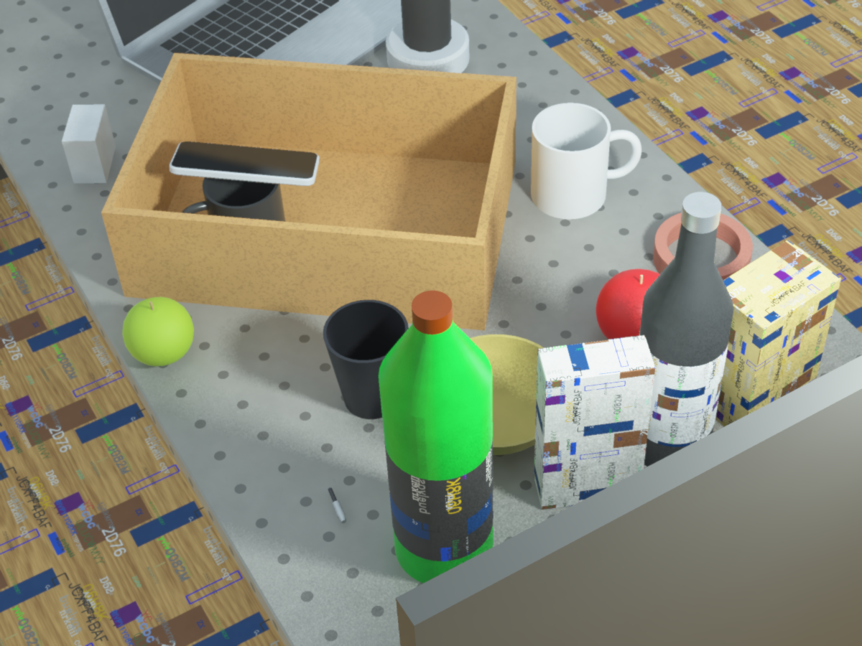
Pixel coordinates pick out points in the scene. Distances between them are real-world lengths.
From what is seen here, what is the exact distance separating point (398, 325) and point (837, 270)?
4.184ft

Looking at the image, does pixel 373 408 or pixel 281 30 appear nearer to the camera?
pixel 373 408

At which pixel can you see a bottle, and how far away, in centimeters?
(687, 334), 119.9 centimeters

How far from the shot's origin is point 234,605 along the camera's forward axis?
6.632ft

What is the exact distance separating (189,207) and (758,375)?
1.980 ft

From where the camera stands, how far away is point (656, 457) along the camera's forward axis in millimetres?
1326

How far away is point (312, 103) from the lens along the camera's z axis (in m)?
1.611

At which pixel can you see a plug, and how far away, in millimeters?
[337, 507], 1315 millimeters

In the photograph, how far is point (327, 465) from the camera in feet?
4.453

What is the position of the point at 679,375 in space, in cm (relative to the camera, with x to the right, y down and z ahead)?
(21.2, 4.5, 123.6)

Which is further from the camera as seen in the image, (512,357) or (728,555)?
(512,357)

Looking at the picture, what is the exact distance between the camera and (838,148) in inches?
103.50

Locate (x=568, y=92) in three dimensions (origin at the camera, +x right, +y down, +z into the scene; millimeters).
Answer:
(163, -274, 1721)

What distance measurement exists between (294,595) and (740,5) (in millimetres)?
2032

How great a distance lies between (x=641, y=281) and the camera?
1394 mm

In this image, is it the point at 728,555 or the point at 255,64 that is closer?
the point at 728,555

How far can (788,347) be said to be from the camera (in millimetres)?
1298

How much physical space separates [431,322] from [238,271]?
1.480ft

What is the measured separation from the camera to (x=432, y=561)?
4.055 feet
